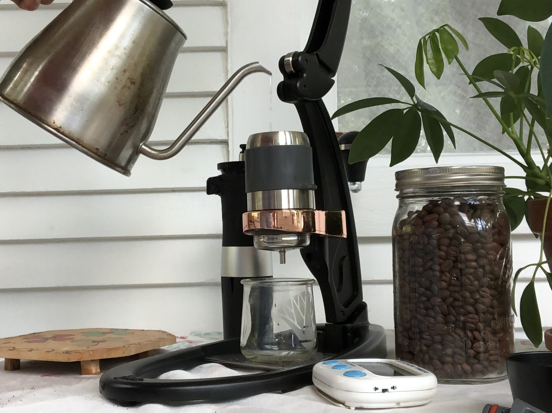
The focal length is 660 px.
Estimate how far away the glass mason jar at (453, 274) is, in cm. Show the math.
Edge pixels: (450, 166), (455, 383)
Actual size: about 23.2 cm
Size in pixels = sqrt((455 - 450)^2 + (383 - 166)^2) = 217 px
Depth = focal length * actual size / size in pixels = 660 * 23.2 / 217 = 70.6 cm
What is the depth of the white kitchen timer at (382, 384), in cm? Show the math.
Edge pixels: (312, 382), (437, 382)
Actual size: about 11.2 cm
Size in pixels = 437 - 312 = 125 px
Depth = focal length * actual size / size in pixels = 660 * 11.2 / 125 = 59.1 cm
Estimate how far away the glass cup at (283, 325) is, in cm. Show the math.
Edge pixels: (278, 277), (278, 362)
Actual size: about 9.7 cm
Size in pixels = 362 - 277 = 85 px
Depth = focal length * actual size / size in pixels = 660 * 9.7 / 85 = 75.3 cm
